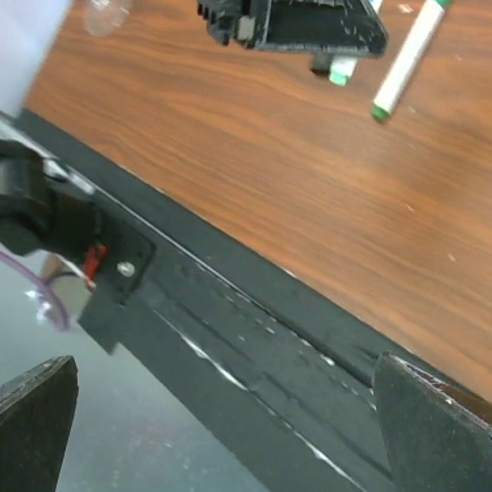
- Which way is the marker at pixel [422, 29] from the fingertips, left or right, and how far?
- right by 15 cm
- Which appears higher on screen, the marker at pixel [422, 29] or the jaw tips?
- the marker at pixel [422, 29]
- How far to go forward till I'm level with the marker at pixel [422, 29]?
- 33 cm
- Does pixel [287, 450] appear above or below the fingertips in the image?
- below
